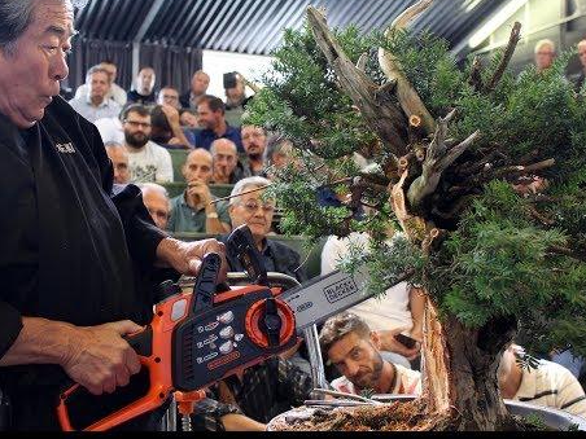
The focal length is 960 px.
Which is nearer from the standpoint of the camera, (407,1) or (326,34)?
(326,34)

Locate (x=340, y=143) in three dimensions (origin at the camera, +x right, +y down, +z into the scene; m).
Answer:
(0.08, -0.13, 1.58)

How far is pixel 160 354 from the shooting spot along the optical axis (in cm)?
129

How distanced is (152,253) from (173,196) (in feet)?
9.63

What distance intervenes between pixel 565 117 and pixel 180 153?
425 cm

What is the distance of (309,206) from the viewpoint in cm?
163

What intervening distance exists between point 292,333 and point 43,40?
21.5 inches

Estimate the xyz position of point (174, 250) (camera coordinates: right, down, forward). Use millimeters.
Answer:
(-192, 50, 1548)

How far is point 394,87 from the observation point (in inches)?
58.5

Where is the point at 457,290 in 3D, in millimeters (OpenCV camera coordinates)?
(214, 93, 1257)

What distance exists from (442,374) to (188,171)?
3.30 meters

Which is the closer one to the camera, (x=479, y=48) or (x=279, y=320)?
(x=279, y=320)

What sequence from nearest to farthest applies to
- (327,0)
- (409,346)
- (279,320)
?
(279,320), (409,346), (327,0)

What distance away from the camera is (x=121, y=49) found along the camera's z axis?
9.90 meters

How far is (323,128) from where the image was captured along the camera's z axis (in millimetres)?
1627

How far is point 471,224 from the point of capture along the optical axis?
132 centimetres

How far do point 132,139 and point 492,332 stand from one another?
12.3 ft

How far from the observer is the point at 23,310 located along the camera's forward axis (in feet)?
4.46

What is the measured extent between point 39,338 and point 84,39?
8682 mm

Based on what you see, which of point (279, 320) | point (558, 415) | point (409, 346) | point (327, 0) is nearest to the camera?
point (279, 320)

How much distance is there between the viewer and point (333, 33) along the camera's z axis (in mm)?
1596

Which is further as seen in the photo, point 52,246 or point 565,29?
point 565,29

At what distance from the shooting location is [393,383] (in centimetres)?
254
